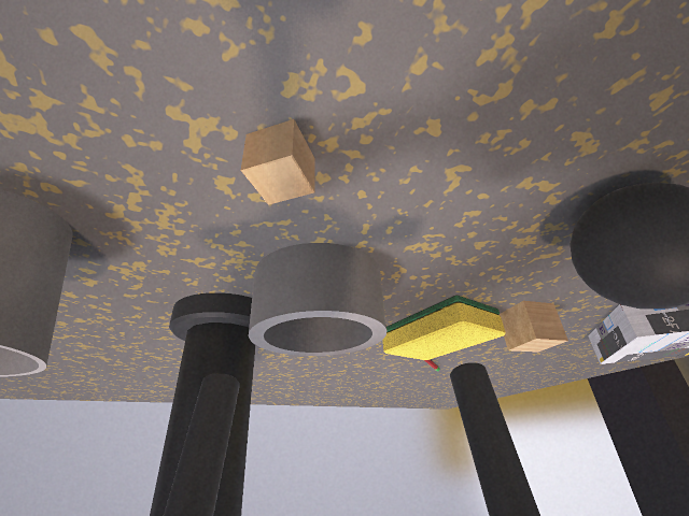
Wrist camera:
From where the picture was taken, the ball at [636, 246] is about 0.16 m away.
The cube at [532, 327] appears at a camera distance of 0.31 m.
Looking through the camera, the block at [279, 162] is about 0.13 m away.
Along the camera's viewing axis, the sponge at [444, 329] is 0.31 m out.
Seen from the camera, the box at [642, 334] lies at a depth of 0.32 m.
The distance from the camera to pixel [28, 318] exceeds that to pixel [420, 36] by 0.04 m.
